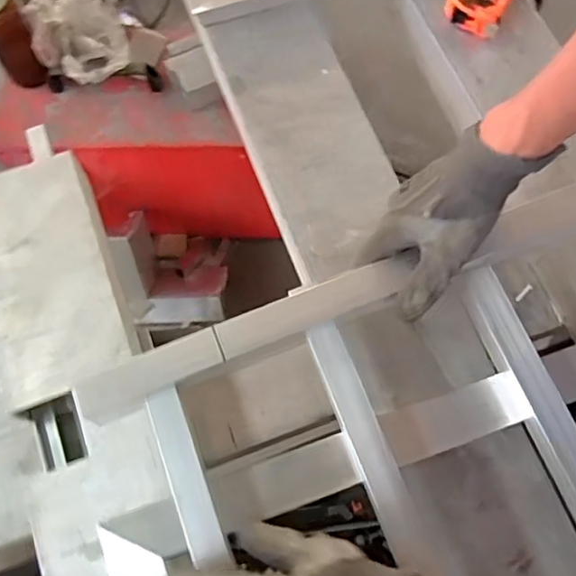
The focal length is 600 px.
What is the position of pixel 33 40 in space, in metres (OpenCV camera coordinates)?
(-0.405, -0.394, 0.960)

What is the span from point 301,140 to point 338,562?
1.350ft

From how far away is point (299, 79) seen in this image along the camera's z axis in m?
0.64

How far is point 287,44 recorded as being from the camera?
65.3 cm

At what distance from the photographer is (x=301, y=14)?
66.1 cm

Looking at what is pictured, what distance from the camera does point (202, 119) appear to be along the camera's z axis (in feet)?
3.39

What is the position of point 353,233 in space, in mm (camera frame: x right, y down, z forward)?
(63, -52, 577)

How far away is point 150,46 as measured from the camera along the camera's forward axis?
1.04 metres

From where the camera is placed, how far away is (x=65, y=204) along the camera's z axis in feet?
1.96

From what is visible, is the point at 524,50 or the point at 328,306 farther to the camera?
the point at 524,50

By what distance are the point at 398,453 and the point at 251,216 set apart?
1.00m

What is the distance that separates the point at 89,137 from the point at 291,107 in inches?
21.15

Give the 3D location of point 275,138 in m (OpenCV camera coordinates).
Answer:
(-0.013, -0.152, 0.615)

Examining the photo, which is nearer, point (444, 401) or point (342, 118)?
point (444, 401)

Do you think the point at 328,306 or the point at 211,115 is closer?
the point at 328,306

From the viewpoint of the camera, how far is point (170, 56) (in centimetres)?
103.0

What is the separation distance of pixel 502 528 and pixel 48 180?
532 millimetres

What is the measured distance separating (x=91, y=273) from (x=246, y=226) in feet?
2.77

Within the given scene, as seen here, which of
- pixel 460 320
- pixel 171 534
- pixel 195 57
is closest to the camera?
pixel 171 534

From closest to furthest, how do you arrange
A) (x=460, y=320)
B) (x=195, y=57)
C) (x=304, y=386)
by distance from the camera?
(x=460, y=320)
(x=304, y=386)
(x=195, y=57)

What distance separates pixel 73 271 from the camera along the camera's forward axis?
22.37 inches

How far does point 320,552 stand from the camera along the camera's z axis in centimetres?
36.4

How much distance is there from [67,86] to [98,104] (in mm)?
67
